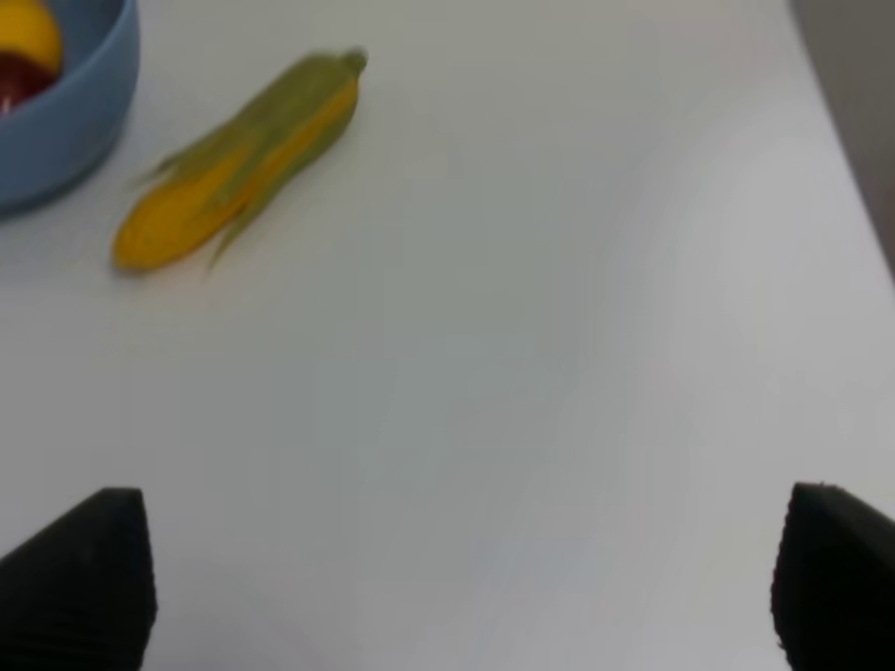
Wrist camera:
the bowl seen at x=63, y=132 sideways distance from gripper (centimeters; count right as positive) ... -20.2
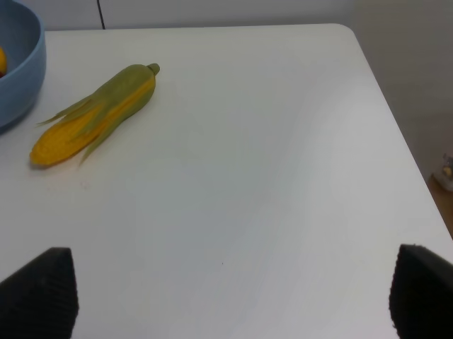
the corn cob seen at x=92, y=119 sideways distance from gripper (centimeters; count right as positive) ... -15.2
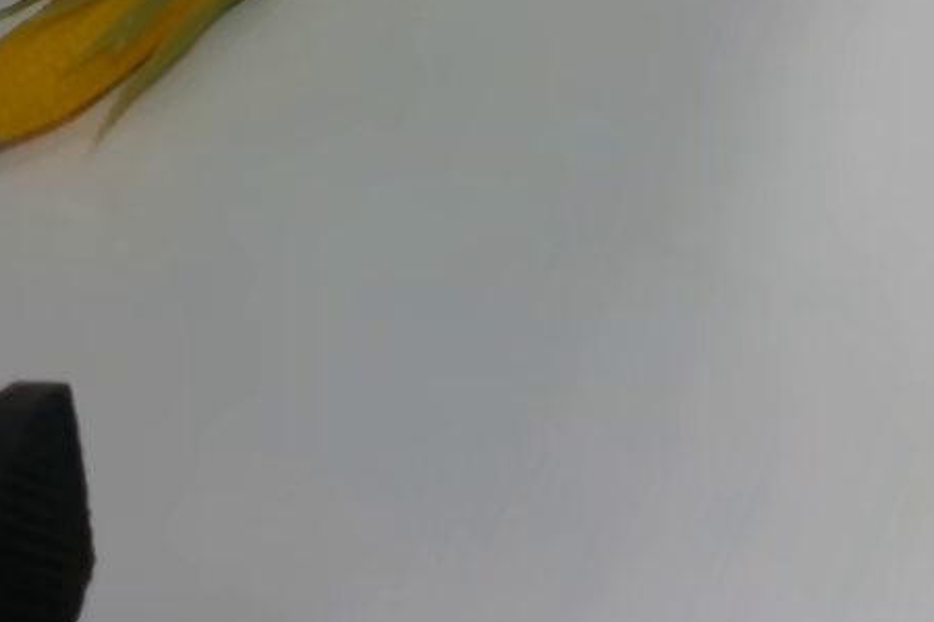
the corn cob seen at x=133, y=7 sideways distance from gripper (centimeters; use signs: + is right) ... -15.2
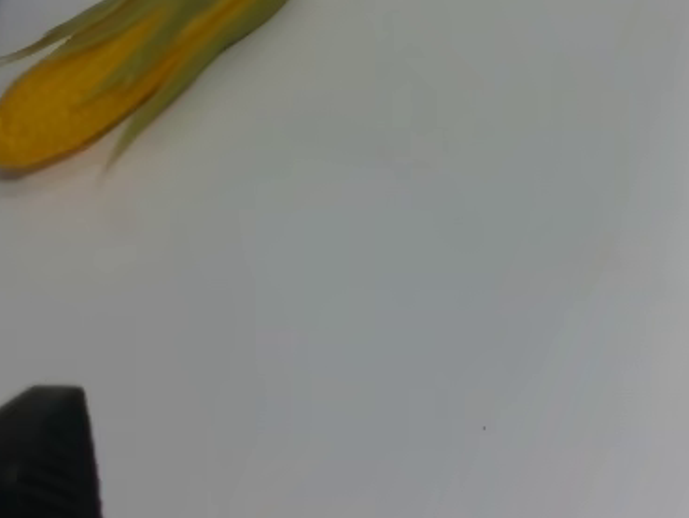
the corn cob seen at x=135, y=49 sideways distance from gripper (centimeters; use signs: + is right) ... -15.4
